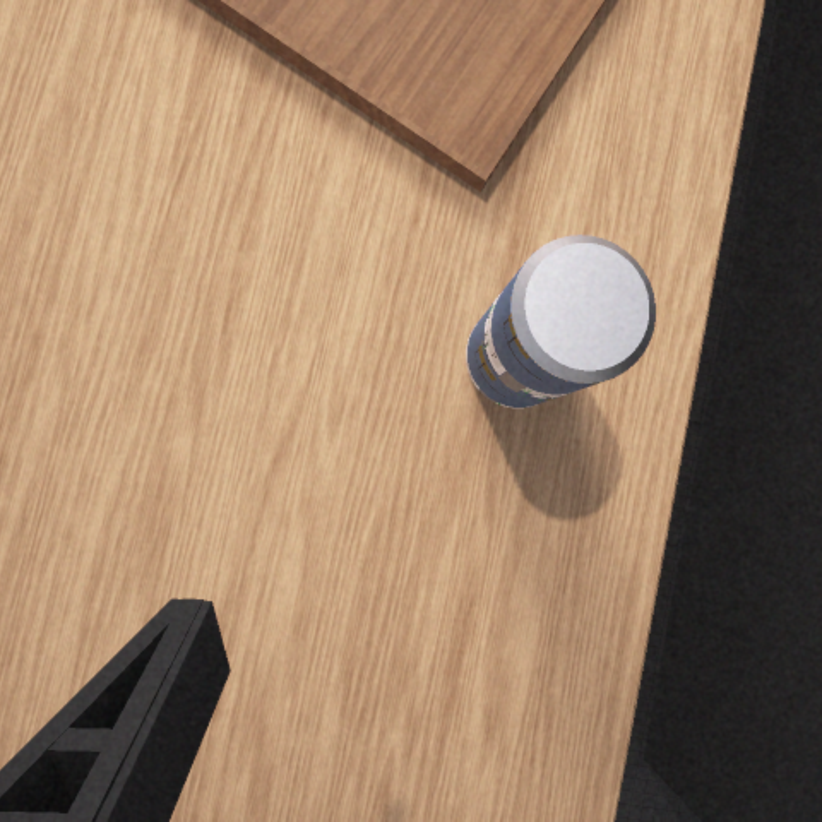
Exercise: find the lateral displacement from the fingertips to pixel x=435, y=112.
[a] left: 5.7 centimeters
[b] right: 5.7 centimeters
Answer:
a
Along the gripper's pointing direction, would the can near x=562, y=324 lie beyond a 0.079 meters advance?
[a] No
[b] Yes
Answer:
b
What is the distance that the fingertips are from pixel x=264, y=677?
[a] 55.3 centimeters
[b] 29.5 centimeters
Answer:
b
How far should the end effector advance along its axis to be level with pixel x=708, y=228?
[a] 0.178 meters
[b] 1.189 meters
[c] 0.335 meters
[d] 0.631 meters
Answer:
c
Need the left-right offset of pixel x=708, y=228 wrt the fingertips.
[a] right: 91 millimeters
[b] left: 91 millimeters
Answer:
a
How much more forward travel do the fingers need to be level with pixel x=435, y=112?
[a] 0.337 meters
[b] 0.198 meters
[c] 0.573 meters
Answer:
a
